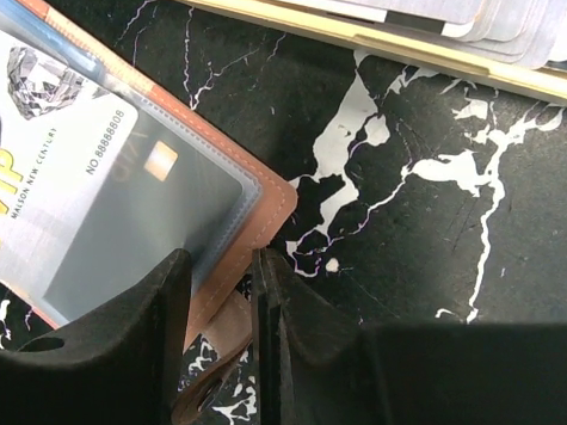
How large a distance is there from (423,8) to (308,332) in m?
0.072

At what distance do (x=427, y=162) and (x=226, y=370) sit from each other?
0.092 metres

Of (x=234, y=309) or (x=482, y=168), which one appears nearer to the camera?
(x=482, y=168)

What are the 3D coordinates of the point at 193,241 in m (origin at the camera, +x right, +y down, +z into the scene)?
(-0.029, 0.009, 0.151)

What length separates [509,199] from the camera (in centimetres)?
13.3

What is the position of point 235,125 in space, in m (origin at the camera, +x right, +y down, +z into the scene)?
(-0.015, -0.027, 0.144)

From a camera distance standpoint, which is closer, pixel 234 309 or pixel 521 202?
pixel 521 202

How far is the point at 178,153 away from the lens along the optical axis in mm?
145

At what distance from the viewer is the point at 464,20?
99 millimetres

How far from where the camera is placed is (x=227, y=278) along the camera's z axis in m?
0.152

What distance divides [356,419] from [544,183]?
110 millimetres

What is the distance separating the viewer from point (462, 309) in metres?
0.144

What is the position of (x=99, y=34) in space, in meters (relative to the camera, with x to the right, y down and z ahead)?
(-0.059, -0.058, 0.146)

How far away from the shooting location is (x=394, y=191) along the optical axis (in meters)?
0.139

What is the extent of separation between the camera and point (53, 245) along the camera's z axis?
160 mm

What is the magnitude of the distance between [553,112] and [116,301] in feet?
0.383

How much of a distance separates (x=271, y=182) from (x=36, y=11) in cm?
9.5

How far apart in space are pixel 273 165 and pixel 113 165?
2.06 inches

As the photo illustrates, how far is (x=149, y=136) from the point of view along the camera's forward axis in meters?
0.145

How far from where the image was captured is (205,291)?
15.4 cm
